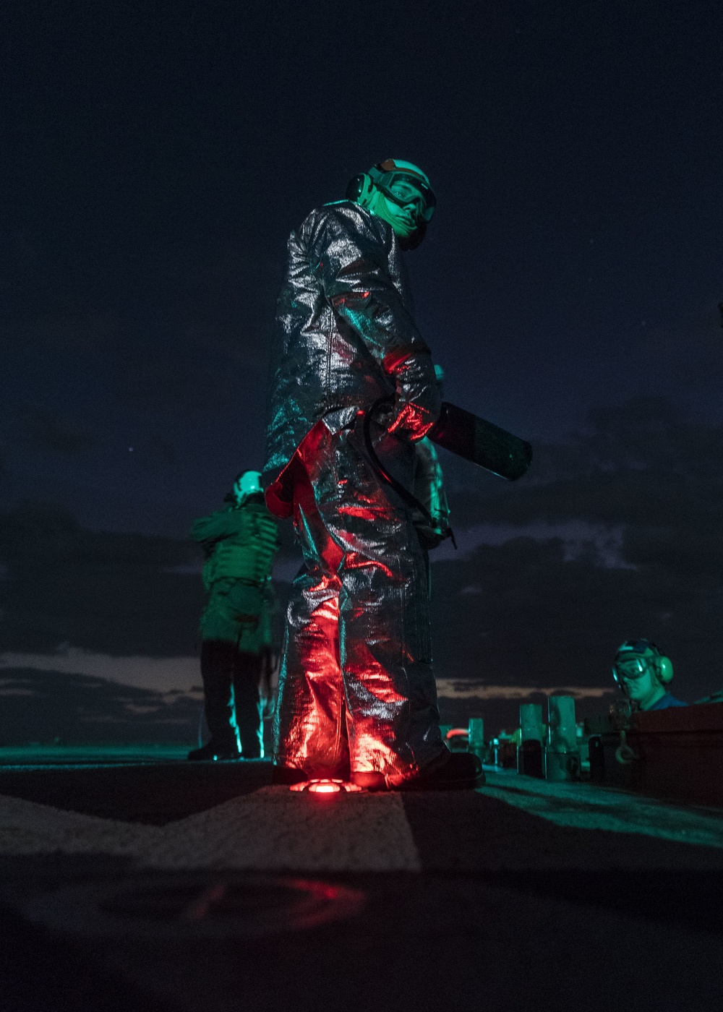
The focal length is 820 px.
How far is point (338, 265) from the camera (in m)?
2.306
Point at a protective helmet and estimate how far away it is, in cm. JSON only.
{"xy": [397, 194], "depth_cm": 267.0}
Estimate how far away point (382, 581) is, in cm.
209.4
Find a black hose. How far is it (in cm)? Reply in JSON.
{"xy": [386, 473], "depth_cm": 216.5}
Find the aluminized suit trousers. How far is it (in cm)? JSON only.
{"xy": [356, 619], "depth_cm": 207.4}
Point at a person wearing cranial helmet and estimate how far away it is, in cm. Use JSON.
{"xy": [349, 497], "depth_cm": 216.0}
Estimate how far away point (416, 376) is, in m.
2.202
